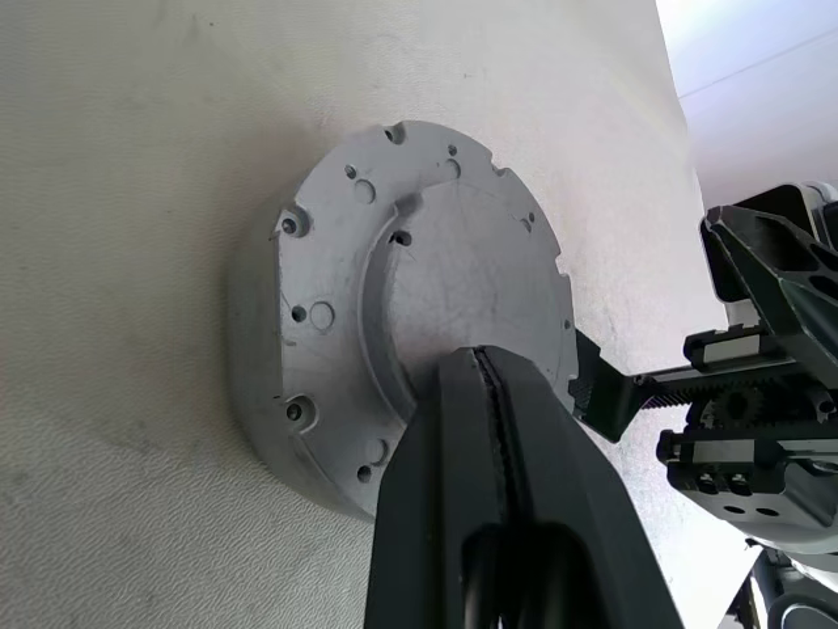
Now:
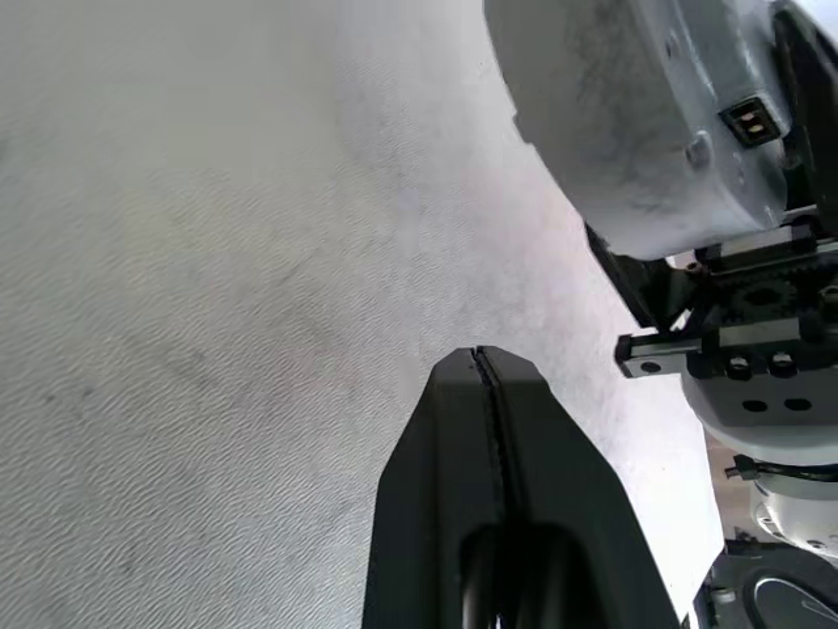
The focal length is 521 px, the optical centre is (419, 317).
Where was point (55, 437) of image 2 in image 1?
out of view
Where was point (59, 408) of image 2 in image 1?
out of view
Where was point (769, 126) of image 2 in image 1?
moved
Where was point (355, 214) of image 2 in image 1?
hidden
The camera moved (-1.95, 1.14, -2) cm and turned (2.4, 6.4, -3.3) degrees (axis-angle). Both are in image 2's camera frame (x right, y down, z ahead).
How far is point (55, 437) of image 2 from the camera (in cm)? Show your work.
In image 1: out of view, so can't triangulate
Estimated depth ≈ 9.2 cm
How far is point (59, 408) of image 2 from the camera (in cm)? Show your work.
In image 1: out of view, so can't triangulate
Estimated depth ≈ 9.2 cm
